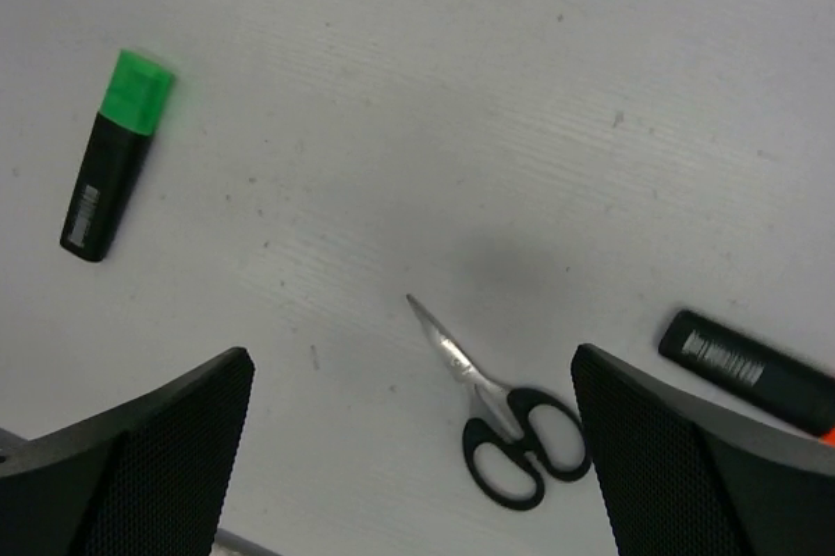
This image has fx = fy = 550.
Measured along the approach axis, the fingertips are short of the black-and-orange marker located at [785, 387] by 2.9 centimeters.
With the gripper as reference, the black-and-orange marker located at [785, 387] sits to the right.
